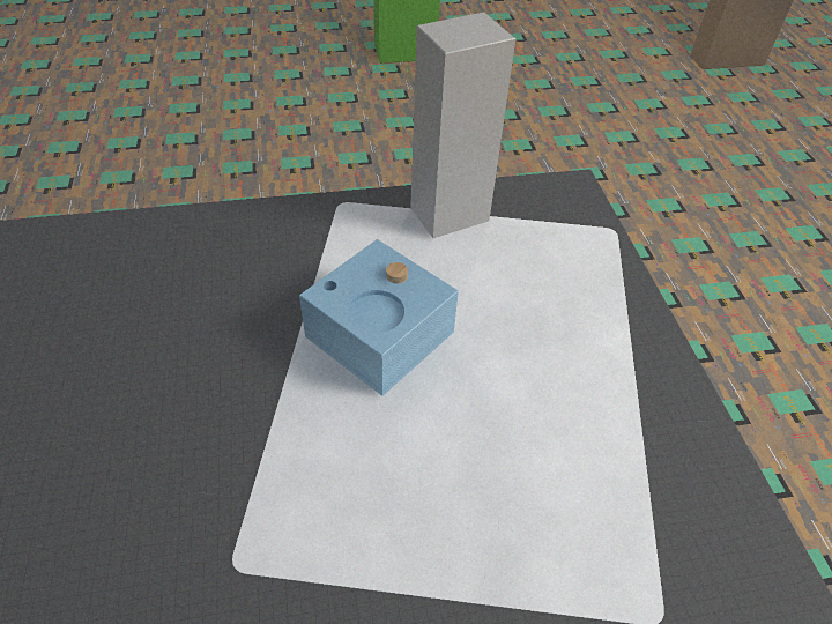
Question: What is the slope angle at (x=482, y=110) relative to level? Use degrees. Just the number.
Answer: 90

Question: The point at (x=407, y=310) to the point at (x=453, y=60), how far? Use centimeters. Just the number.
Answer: 20

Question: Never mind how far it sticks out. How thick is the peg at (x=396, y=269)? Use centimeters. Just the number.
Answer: 2

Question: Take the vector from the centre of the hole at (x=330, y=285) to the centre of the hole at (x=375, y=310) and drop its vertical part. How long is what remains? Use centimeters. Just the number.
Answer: 5

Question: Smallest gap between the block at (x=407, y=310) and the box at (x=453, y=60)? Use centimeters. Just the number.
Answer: 8

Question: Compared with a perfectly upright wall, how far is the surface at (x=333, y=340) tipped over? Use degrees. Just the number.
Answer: 0

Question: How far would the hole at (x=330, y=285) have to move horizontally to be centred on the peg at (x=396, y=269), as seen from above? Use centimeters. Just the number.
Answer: 5

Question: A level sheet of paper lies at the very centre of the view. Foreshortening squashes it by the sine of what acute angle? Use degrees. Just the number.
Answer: 48

